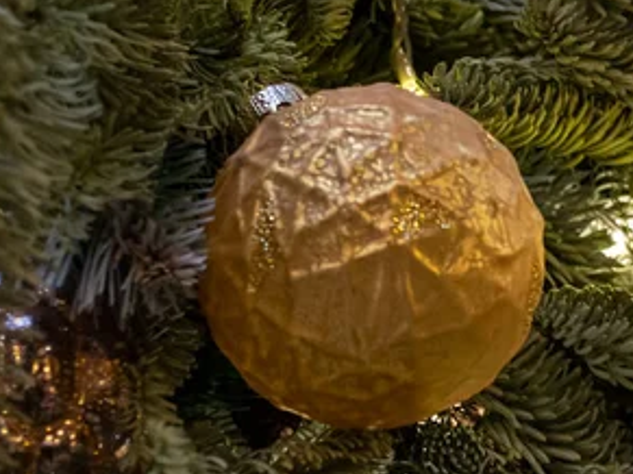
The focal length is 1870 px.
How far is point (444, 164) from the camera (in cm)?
54.9
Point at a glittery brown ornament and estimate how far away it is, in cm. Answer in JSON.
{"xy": [373, 259], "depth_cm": 53.3}
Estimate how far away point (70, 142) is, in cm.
50.3
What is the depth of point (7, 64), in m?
0.48
